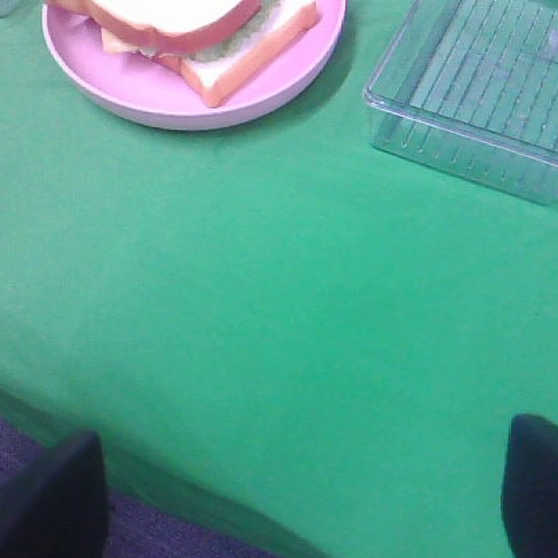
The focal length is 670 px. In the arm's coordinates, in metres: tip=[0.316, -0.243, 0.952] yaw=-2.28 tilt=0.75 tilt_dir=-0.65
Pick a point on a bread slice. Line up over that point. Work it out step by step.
Bread slice: pixel (185, 27)
Going straight down, the gripper lands at: (307, 531)
Error right in the picture ≈ -0.074 m
Error up in the picture ≈ 0.294 m
Picture right, in the arm's axes = (cos(yaw), sin(yaw)) = (cos(-2.28), sin(-2.28)) = (-0.651, -0.759)
Picture up, in the arm's axes = (-sin(yaw), cos(yaw)) = (0.759, -0.651)
Move = error right × picture right + error up × picture up = -0.074 × (-0.651, -0.759) + 0.294 × (0.759, -0.651) = (0.271, -0.135) m
Target = tip + move = (0.316, -0.243) + (0.271, -0.135) = (0.587, -0.378) m
Distance to move = √(0.271² + (-0.135)²) = 0.303 m
Lined up to begin with (within 0.02 m)? 0.303 ≥ 0.02, so no
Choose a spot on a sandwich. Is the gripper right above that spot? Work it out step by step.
Sandwich: pixel (216, 43)
Going straight down, the gripper lands at: (307, 531)
Error right in the picture ≈ -0.058 m
Error up in the picture ≈ 0.298 m
Picture right, in the arm's axes = (cos(yaw), sin(yaw)) = (cos(-2.28), sin(-2.28)) = (-0.651, -0.759)
Picture up, in the arm's axes = (-sin(yaw), cos(yaw)) = (0.759, -0.651)
Move = error right × picture right + error up × picture up = -0.058 × (-0.651, -0.759) + 0.298 × (0.759, -0.651) = (0.264, -0.150) m
Target = tip + move = (0.316, -0.243) + (0.264, -0.150) = (0.580, -0.393) m
Distance to move = √(0.264² + (-0.150)²) = 0.304 m
Lined up (within 0.02 m)? 0.304 ≥ 0.02, so no
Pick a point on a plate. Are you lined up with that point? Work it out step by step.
Plate: pixel (126, 83)
Going straight down, the gripper lands at: (307, 531)
Error right in the picture ≈ -0.122 m
Error up in the picture ≈ 0.288 m
Picture right, in the arm's axes = (cos(yaw), sin(yaw)) = (cos(-2.28), sin(-2.28)) = (-0.651, -0.759)
Picture up, in the arm's axes = (-sin(yaw), cos(yaw)) = (0.759, -0.651)
Move = error right × picture right + error up × picture up = -0.122 × (-0.651, -0.759) + 0.288 × (0.759, -0.651) = (0.298, -0.095) m
Target = tip + move = (0.316, -0.243) + (0.298, -0.095) = (0.614, -0.338) m
Distance to move = √(0.298² + (-0.095)²) = 0.313 m
Lined up (within 0.02 m)? 0.313 ≥ 0.02, so no
